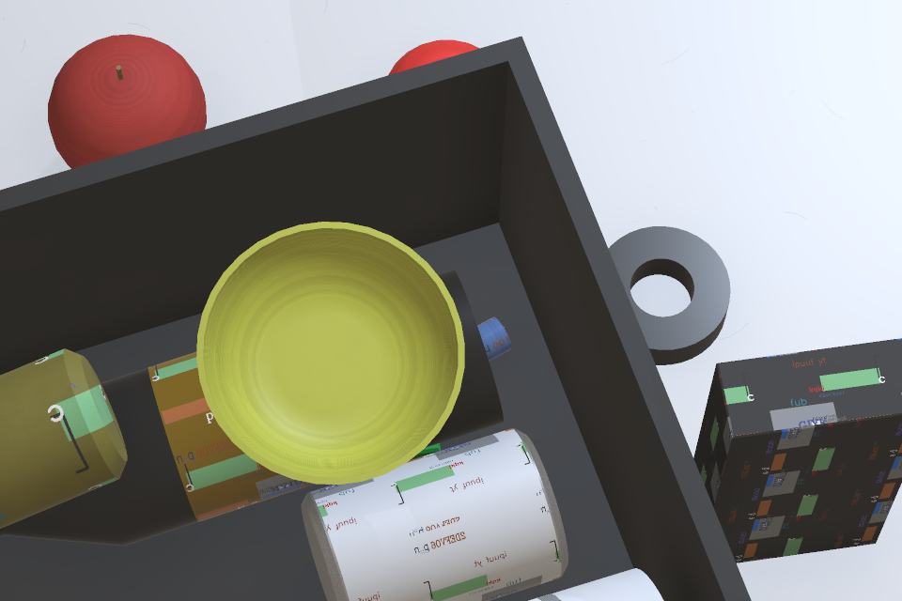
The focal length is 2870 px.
is the can near [441, 527] closer than 0.7 m to the camera
Reply YES or NO. NO
Compute the depth of the bowl near [331, 353] in camera coordinates. (Unit: metres) Number only. 1.30
what depth is the box near [803, 448] at
(Unit: metres) Number only. 1.25
Point [168, 313] — depth (metres)? Number only. 1.42
Let me know the depth of point [484, 113]. (Unit: metres) Number only. 1.34
Point [72, 408]: less than 3 m from camera? Reply YES or NO. YES
